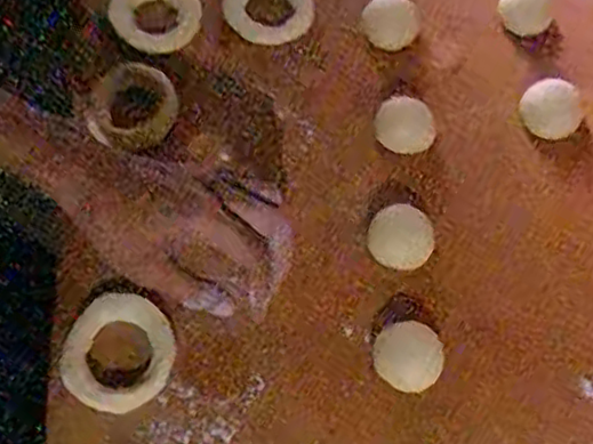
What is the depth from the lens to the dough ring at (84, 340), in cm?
50.8
